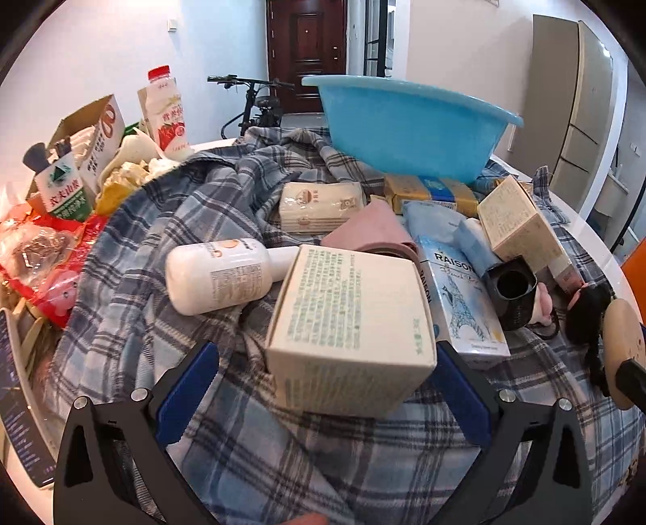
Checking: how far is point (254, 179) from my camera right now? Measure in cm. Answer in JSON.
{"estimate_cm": 20.8}
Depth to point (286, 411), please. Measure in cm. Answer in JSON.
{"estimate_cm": 10.5}
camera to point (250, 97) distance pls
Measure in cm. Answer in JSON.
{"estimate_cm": 102.2}
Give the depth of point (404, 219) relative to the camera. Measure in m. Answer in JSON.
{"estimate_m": 0.181}
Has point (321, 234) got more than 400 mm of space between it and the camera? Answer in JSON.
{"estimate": false}
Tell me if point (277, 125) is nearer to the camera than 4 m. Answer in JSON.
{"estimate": true}
